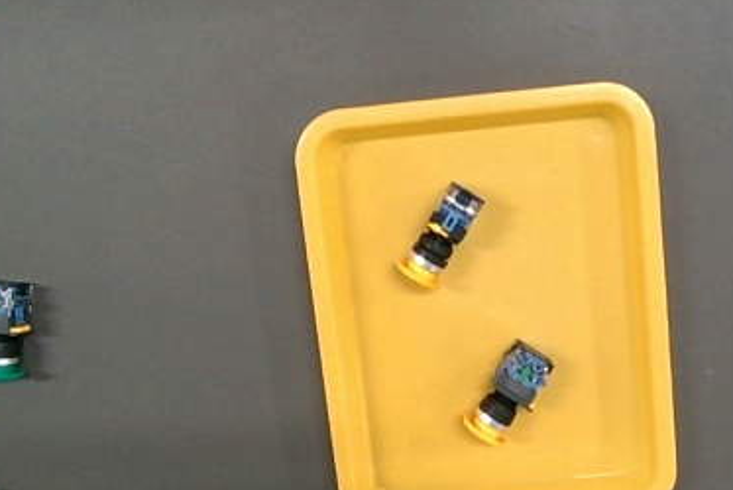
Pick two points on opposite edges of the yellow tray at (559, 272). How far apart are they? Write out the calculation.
Actual size ≈ 26.8 cm
Opposite edges: (317, 327), (665, 295)
Apparent size = √((665 - 317)² + (327 - 295)²) = 349 px
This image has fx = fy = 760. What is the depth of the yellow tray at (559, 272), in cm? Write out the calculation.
Depth = focal length × actual size / apparent size = 760 × 26.8 / 349 = 58.4 cm
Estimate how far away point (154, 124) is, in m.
0.596
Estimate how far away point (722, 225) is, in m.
0.591
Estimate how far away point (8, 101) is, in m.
0.597
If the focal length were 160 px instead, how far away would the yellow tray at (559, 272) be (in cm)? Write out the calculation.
Depth = focal length × actual size / apparent size = 160 × 26.8 / 349 = 12.3 cm
